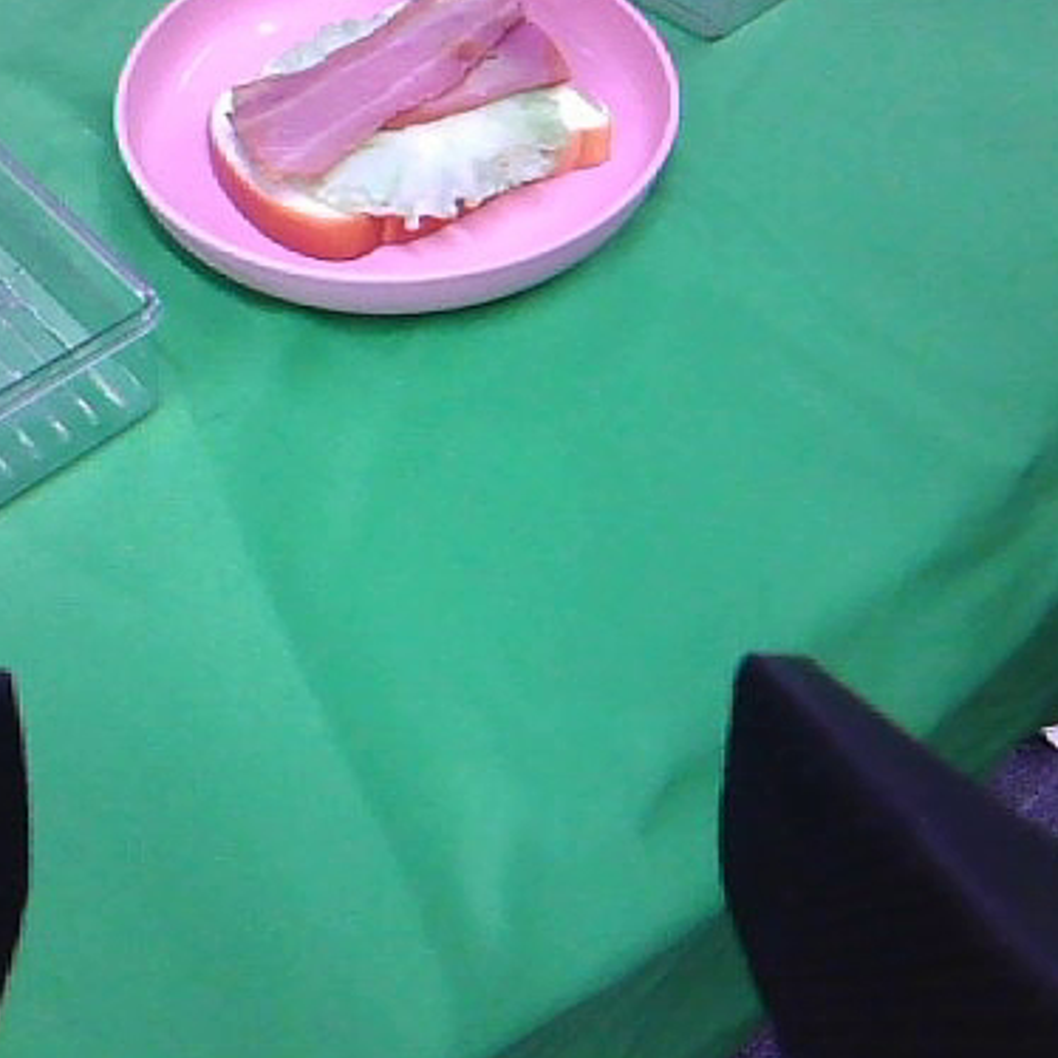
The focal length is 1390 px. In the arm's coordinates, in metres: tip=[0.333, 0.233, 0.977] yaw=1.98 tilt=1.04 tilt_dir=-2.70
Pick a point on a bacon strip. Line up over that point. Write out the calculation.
Bacon strip: at (301, 123)
Going straight down, the gripper lands: below the image
Offset right in the image: about -0.031 m
Offset up in the image: about 0.347 m
Image right, in the arm's axes = (cos(yaw), sin(yaw)) = (cos(1.98), sin(1.98)) = (-0.398, 0.917)
Image up, in the arm's axes = (-sin(yaw), cos(yaw)) = (-0.917, -0.398)
Move = offset right * image right + offset up * image up = -0.031 * (-0.398, 0.917) + 0.347 * (-0.917, -0.398) = (-0.306, -0.167) m
New position = tip + move = (0.333, 0.233) + (-0.306, -0.167) = (0.027, 0.066) m
Length of the move = sqrt((-0.306)^2 + (-0.167)^2) = 0.349 m
Lined up before moving (within 0.02 m)? 0.349 >= 0.02, so no
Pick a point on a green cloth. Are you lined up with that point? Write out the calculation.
Green cloth: at (377, 637)
Going straight down, the gripper lands: below the image
Offset right in the image: about -0.002 m
Offset up in the image: about 0.148 m
Image right, in the arm's axes = (cos(yaw), sin(yaw)) = (cos(1.98), sin(1.98)) = (-0.398, 0.917)
Image up, in the arm's axes = (-sin(yaw), cos(yaw)) = (-0.917, -0.398)
Move = offset right * image right + offset up * image up = -0.002 * (-0.398, 0.917) + 0.148 * (-0.917, -0.398) = (-0.135, -0.061) m
New position = tip + move = (0.333, 0.233) + (-0.135, -0.061) = (0.198, 0.172) m
Length of the move = sqrt((-0.135)^2 + (-0.061)^2) = 0.148 m
Lined up (within 0.02 m)? 0.148 >= 0.02, so no
